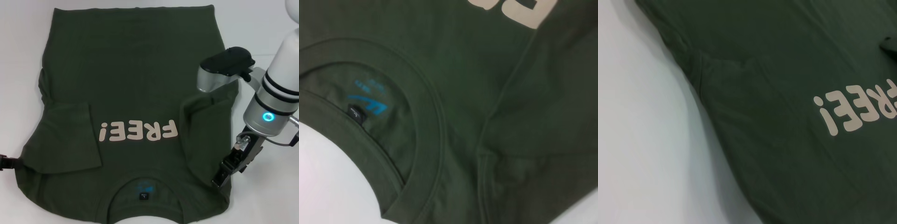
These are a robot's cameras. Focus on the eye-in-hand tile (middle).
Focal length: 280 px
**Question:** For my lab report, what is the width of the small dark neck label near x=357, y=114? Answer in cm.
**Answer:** 1.1

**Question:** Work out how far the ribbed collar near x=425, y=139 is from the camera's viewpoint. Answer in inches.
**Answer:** 9.0

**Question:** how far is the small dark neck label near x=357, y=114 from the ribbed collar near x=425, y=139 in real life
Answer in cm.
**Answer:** 6.3

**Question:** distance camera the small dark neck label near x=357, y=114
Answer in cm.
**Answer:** 24.0

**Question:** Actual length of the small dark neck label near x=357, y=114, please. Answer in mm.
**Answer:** 20

